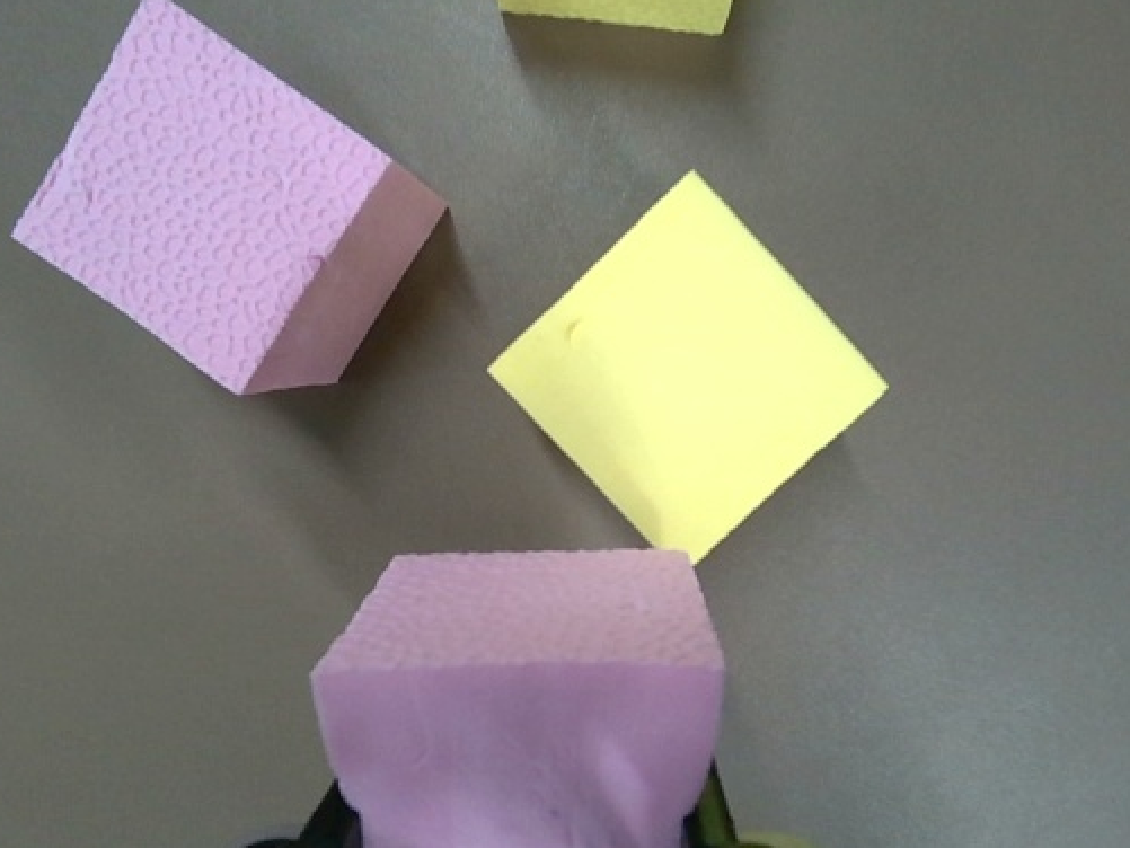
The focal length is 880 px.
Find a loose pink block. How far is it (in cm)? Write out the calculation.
Position in the image: (222, 190)
Endpoints: (143, 326), (305, 97)
Size in pixels = √((305 - 143)² + (326 - 97)²) = 281 px
Actual size ≈ 5.9 cm
Depth = focal length × actual size / size in pixels = 880 × 5.9 / 281 = 18.5 cm
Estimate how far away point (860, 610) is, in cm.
25.3
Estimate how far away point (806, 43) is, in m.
0.231
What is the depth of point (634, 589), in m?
0.149
